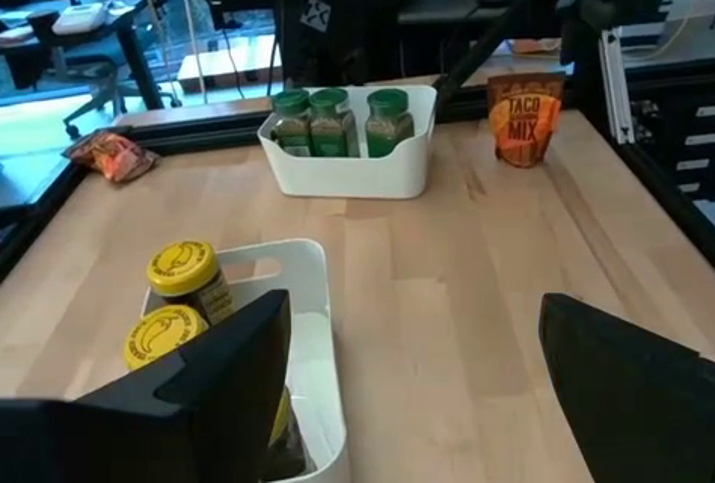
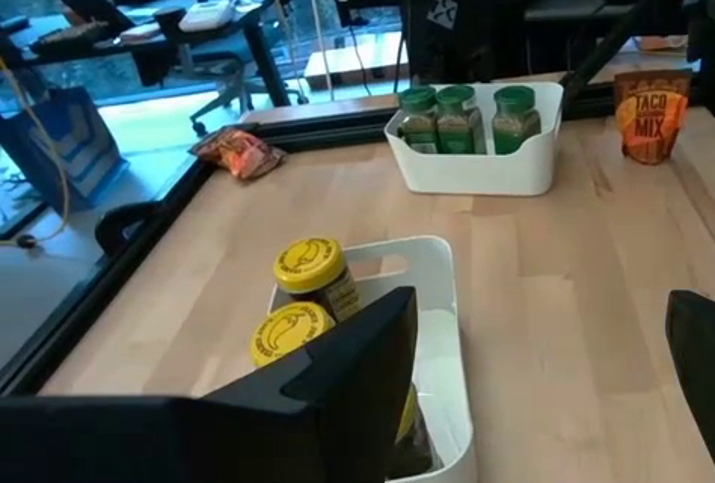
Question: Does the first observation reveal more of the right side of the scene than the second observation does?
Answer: Yes.

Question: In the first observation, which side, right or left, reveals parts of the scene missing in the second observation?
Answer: Right.

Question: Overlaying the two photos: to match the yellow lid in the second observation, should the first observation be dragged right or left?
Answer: Right.

